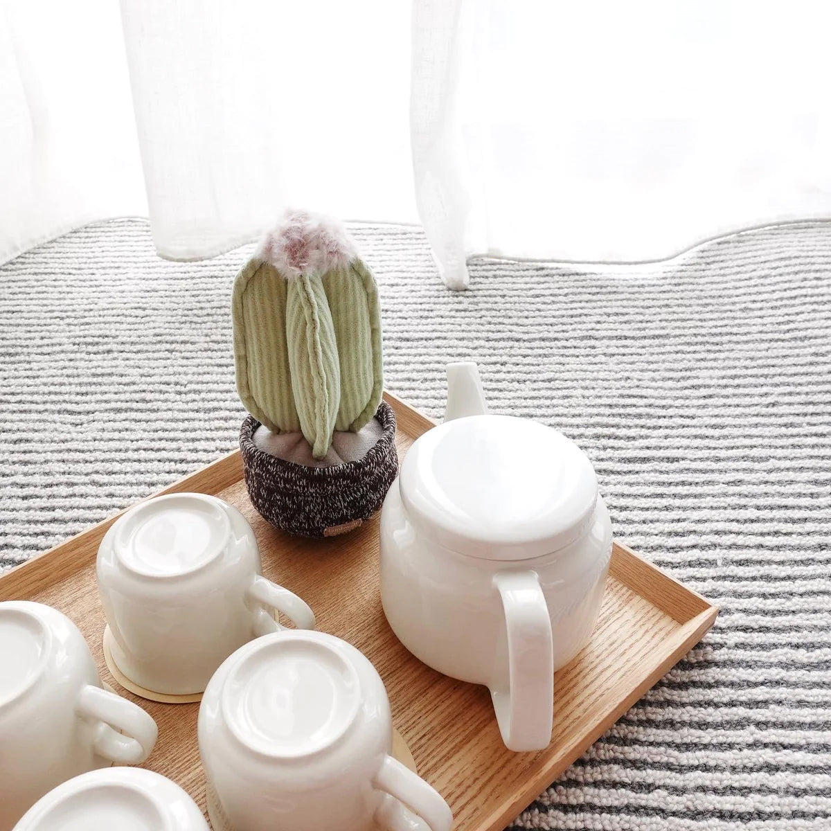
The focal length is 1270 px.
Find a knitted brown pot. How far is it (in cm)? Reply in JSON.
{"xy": [319, 485], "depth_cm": 71.1}
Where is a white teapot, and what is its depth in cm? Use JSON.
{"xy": [494, 556], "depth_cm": 61.1}
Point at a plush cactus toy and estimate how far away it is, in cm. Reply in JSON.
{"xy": [307, 333], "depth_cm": 66.7}
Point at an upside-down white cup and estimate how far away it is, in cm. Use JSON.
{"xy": [186, 591], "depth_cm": 62.9}
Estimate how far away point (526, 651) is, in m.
0.59
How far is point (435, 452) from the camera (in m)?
0.66
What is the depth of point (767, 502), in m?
0.90
